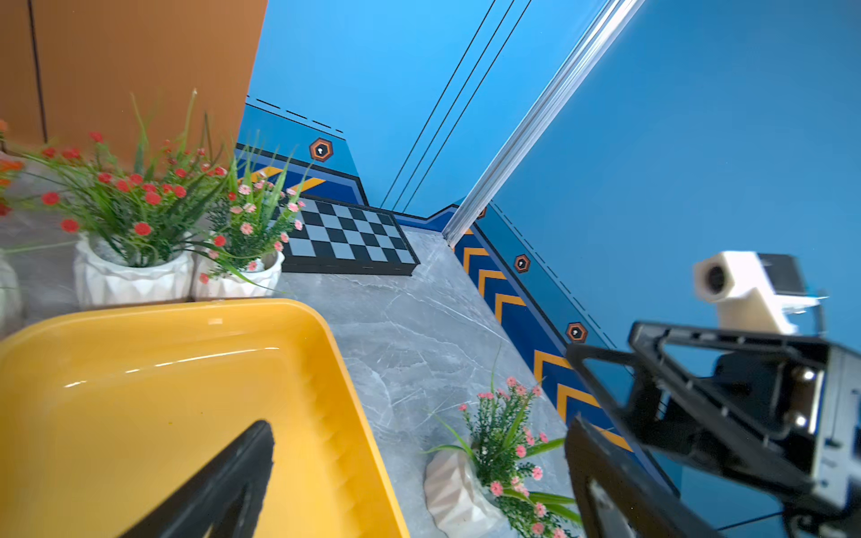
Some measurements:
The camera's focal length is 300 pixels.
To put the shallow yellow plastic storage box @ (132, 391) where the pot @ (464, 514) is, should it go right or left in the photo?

right

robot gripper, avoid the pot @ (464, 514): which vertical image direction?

up

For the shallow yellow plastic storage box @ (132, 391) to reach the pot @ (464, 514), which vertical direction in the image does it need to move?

down

